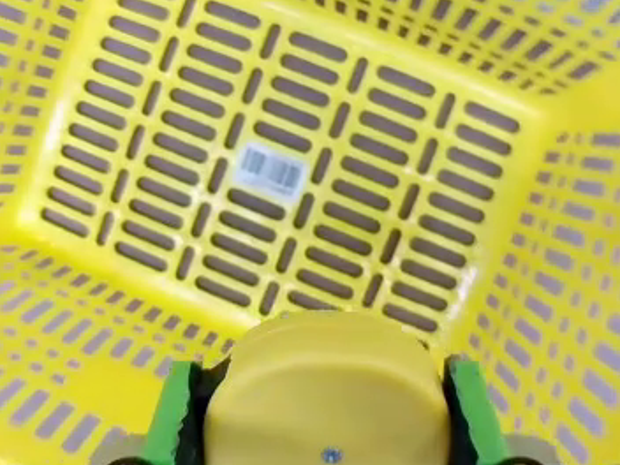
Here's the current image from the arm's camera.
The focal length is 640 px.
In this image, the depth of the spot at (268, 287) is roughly 0.371 metres.
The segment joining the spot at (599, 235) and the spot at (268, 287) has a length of 0.190 metres.
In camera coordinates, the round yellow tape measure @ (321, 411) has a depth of 0.122 metres.
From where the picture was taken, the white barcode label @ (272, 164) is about 0.361 metres away.
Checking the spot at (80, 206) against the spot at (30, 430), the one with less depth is the spot at (30, 430).
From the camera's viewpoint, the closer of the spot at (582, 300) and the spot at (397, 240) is the spot at (582, 300).
